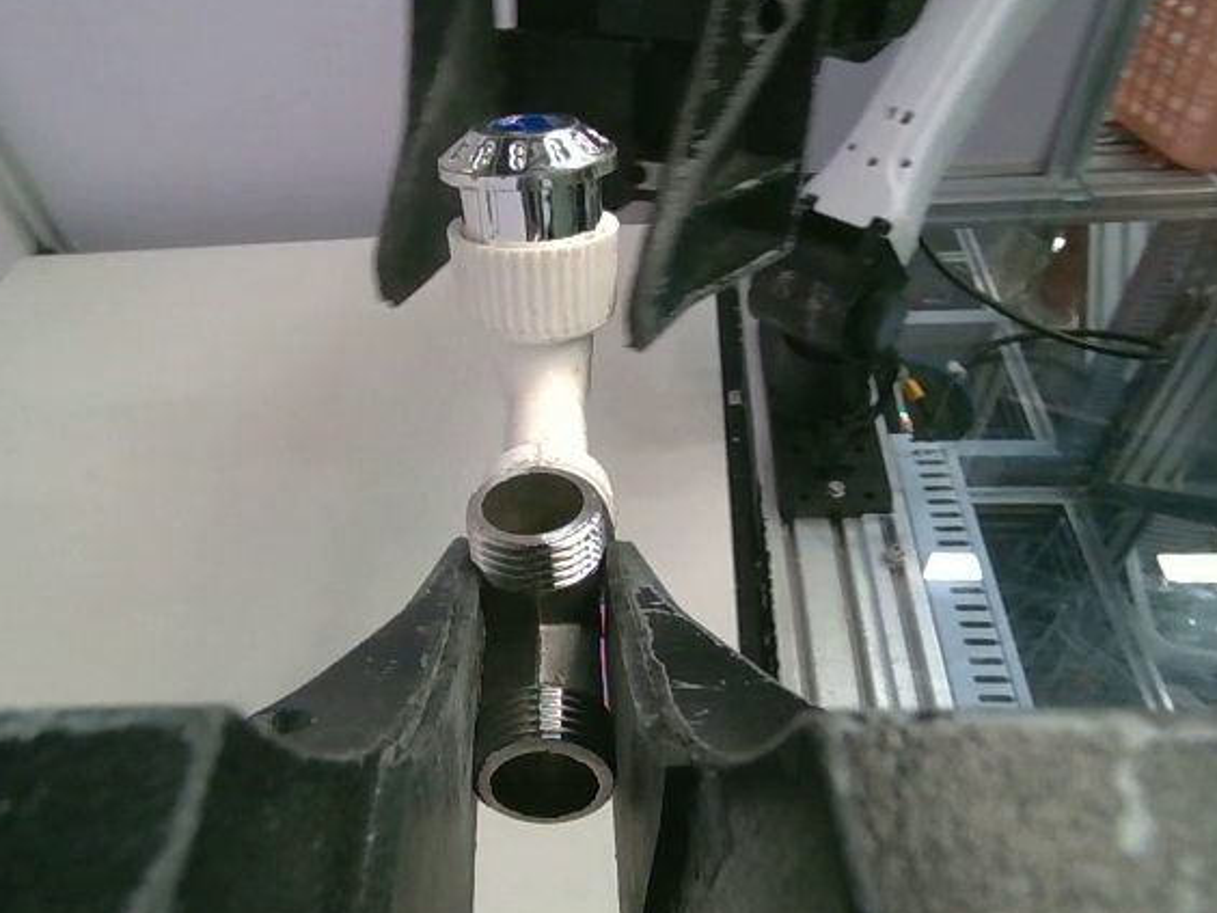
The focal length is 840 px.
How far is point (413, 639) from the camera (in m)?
0.099
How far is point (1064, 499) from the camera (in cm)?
52.0
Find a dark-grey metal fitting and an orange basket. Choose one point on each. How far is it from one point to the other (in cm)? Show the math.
Dark-grey metal fitting: at (536, 668), depth: about 12.7 cm
Orange basket: at (1179, 100), depth: about 71.3 cm
Gap in the image plane: about 63.4 cm
Depth gap = 71.3 - 12.7 = 58.6 cm
Straight-line distance = sqrt(gap in the image plane^2 + depth gap^2) = sqrt(63.4^2 + 58.6^2) = 86.3 cm
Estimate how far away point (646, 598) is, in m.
0.113
